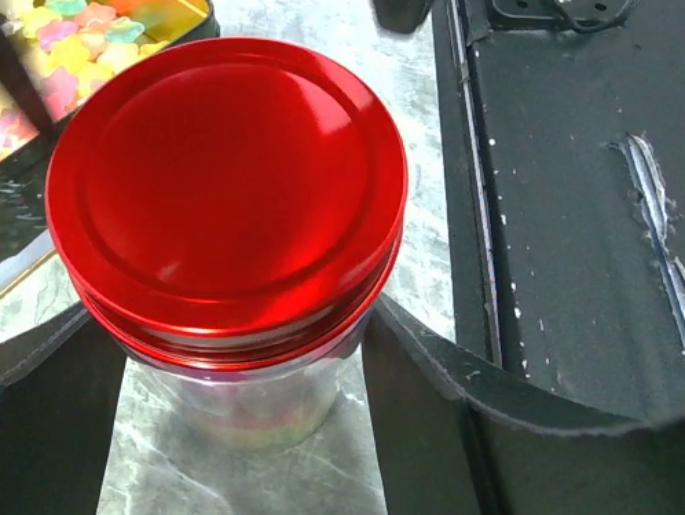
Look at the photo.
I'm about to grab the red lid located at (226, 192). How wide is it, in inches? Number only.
2.3
